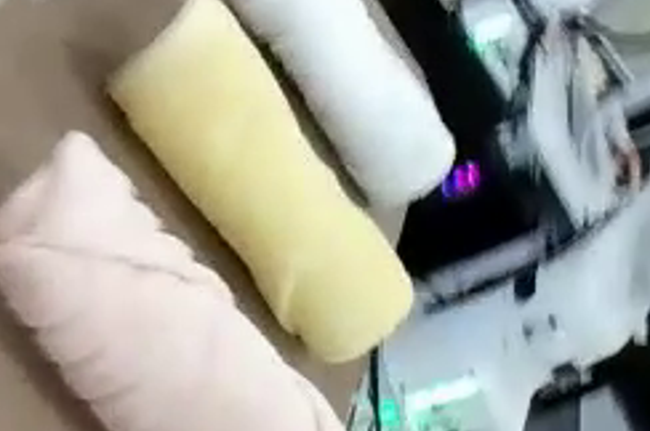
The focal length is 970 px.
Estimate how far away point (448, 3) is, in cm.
183.6
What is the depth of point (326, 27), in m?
0.676
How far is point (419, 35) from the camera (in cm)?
184.5
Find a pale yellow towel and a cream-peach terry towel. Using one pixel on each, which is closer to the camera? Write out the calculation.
Pale yellow towel: pixel (201, 97), depth ≈ 48.6 cm
Cream-peach terry towel: pixel (147, 336), depth ≈ 36.7 cm
Compare the depths: 36.7 < 48.6
Closer to the camera: cream-peach terry towel
